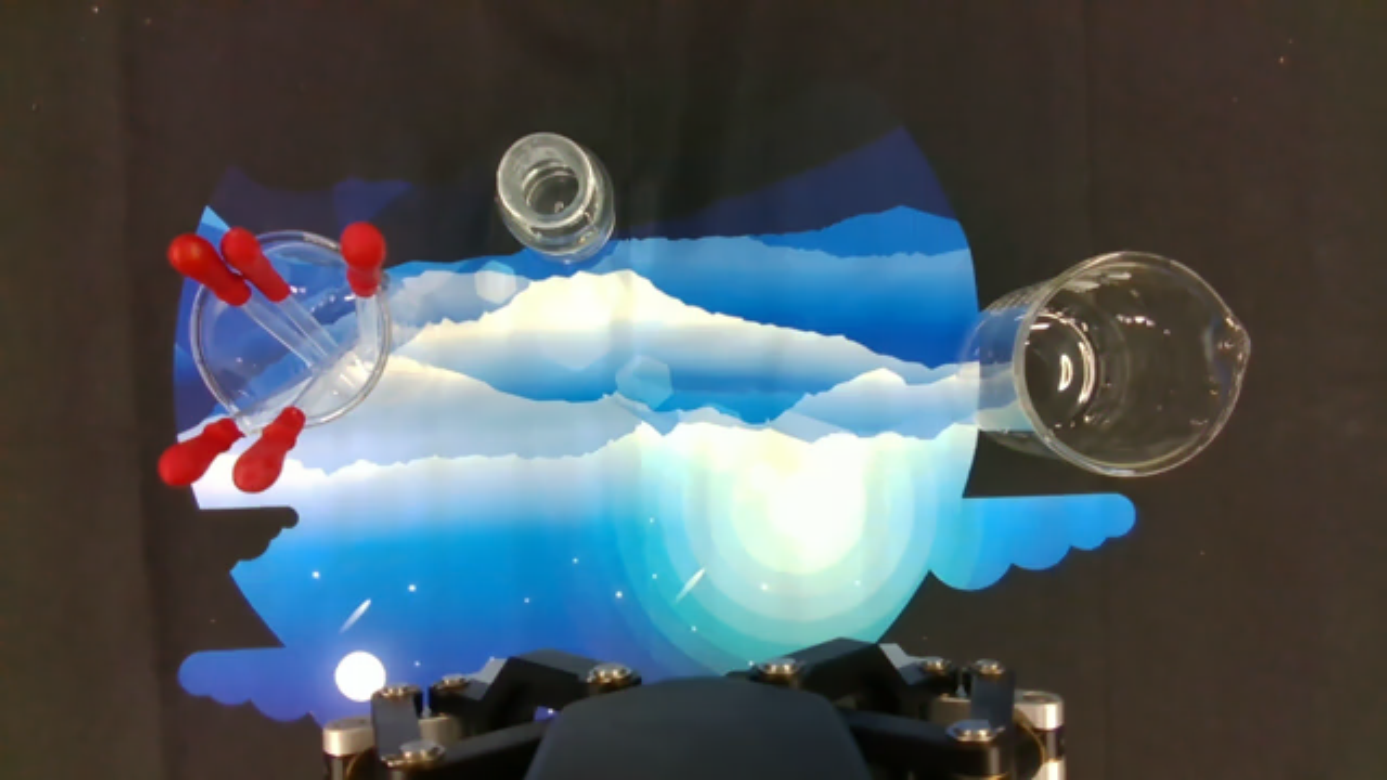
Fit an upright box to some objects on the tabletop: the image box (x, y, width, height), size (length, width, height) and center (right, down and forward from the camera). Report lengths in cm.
- clear glass beaker: [496, 132, 119, 130]; [4.4, 4.1, 7.5]; [-5.3, -7.6, 40.9] cm
- clear glass beaker: [962, 251, 288, 226]; [7.9, 7.9, 9.7]; [15.6, -1.0, 40.1] cm

